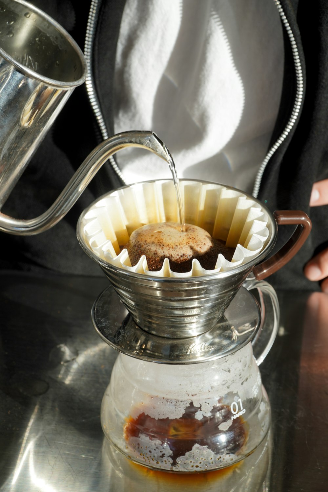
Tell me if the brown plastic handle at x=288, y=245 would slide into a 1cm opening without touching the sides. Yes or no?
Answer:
No.
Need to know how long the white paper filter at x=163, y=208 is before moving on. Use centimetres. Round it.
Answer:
About 11cm.
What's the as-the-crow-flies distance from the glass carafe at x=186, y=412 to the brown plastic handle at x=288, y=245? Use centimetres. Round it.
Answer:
About 11cm.
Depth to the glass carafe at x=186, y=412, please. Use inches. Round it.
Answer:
About 16in.
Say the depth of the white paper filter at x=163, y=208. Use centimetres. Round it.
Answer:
About 44cm.
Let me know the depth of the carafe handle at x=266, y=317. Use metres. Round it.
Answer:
About 0.52m.
